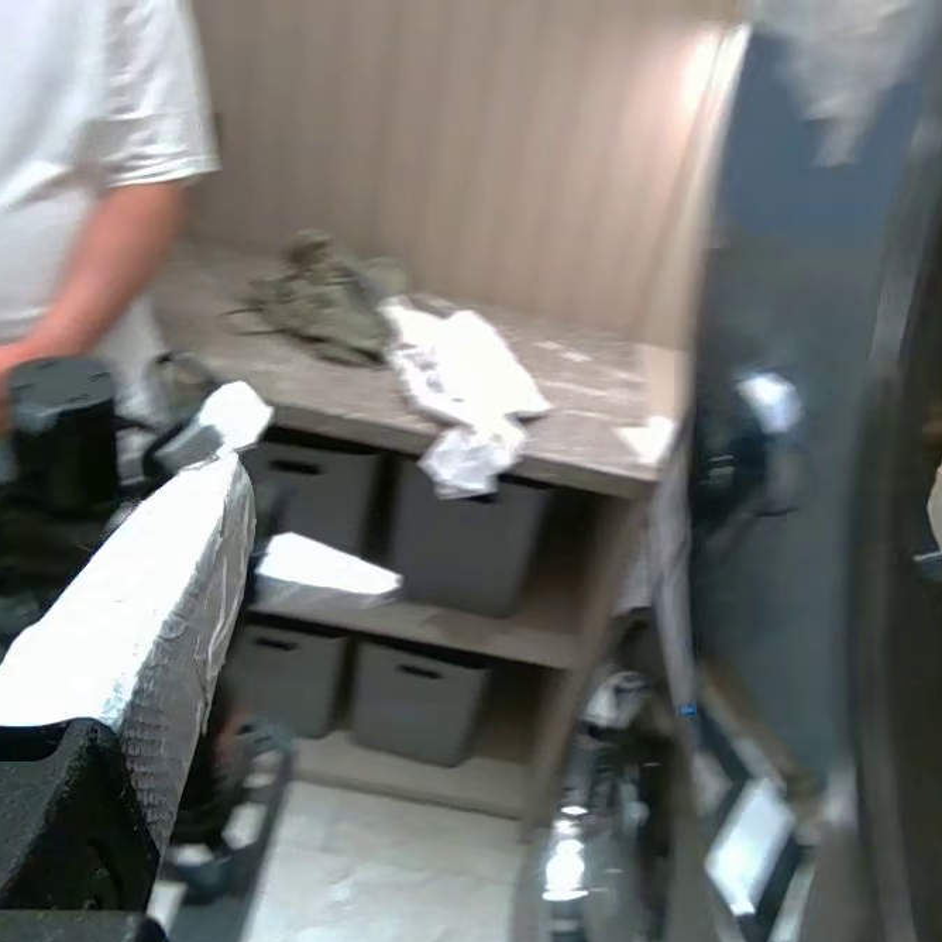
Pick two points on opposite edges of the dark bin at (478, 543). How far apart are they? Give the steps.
Actual size ≈ 22.4 cm
Endpoints: (392, 529), (532, 552)
Size in the image = √((532 - 392)² + (552 - 529)²) = 142 px
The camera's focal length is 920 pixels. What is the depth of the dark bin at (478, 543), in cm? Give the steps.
Depth = focal length × actual size / size in the image = 920 × 22.4 / 142 = 145.1 cm
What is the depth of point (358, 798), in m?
1.73
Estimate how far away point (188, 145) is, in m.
1.07
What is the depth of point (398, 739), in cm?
173.6
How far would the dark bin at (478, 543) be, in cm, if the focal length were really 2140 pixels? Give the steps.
Depth = focal length × actual size / size in the image = 2140 × 22.4 / 142 = 337.6 cm
